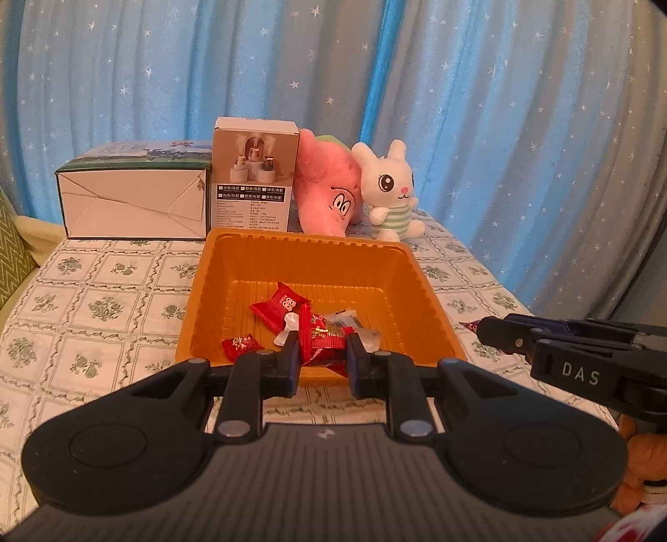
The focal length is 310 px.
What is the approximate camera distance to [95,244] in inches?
16.41

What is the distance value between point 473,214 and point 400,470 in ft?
3.043

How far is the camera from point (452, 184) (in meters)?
0.800

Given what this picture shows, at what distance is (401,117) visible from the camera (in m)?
0.644

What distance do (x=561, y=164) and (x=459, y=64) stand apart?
0.466 m

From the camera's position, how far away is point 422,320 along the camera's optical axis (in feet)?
1.157

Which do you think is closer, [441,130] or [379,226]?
[379,226]

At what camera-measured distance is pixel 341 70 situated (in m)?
0.574

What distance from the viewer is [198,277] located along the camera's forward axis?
1.010 feet

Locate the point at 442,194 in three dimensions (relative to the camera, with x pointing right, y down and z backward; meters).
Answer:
(0.333, -0.196, -0.821)

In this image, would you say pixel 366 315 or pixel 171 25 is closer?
pixel 366 315

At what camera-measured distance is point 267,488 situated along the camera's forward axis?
0.043m

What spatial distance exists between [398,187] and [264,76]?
1.429 ft

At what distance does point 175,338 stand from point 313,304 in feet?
0.590

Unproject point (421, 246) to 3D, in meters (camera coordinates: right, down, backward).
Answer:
(0.192, -0.035, -0.601)

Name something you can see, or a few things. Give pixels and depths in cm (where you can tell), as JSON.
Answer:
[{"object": "pink plush", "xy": [329, 192], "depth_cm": 52.4}, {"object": "small product box", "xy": [252, 184], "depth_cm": 47.6}, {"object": "red candy", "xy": [321, 340], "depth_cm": 13.9}, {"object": "clear wrapper", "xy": [354, 323]}, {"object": "white carton", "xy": [134, 200], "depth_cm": 41.7}, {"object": "white bunny plush", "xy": [390, 188], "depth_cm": 50.8}]

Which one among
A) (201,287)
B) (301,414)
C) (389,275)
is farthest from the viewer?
(389,275)

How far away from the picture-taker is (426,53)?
0.556 meters
